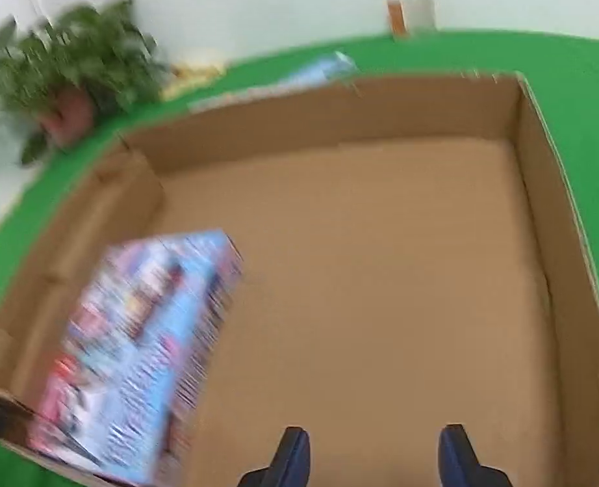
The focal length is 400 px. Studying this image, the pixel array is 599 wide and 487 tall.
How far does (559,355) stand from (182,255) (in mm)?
272

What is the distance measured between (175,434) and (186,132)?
336 mm

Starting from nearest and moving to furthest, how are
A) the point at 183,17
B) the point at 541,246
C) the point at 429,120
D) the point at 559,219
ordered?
the point at 559,219
the point at 541,246
the point at 429,120
the point at 183,17

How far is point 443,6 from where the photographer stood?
0.716 metres

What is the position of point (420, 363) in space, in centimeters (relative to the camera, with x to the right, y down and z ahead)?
(7.1, 7.0, 22.2)

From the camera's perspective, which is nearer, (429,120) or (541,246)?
(541,246)

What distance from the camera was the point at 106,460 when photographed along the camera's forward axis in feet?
0.652

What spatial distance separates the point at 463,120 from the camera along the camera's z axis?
1.184ft

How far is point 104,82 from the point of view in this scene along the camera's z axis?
2.781ft

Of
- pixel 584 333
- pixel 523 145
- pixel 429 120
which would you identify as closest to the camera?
pixel 584 333

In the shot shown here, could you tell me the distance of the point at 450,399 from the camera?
0.199m

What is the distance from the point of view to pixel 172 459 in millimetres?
207

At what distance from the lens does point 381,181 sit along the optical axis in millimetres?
352

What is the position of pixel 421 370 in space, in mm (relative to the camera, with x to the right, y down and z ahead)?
(71, 73, 218)

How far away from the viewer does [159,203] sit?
0.431 metres

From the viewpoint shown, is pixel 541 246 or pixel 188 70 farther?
pixel 188 70

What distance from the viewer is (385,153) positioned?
1.247 ft

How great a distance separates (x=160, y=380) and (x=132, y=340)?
4.9cm

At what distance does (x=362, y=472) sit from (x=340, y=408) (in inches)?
1.63

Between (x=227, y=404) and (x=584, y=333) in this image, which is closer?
(x=584, y=333)

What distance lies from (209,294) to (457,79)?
0.284m

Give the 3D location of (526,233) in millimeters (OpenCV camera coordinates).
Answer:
(167, -14, 267)

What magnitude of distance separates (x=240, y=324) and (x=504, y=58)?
0.564 m
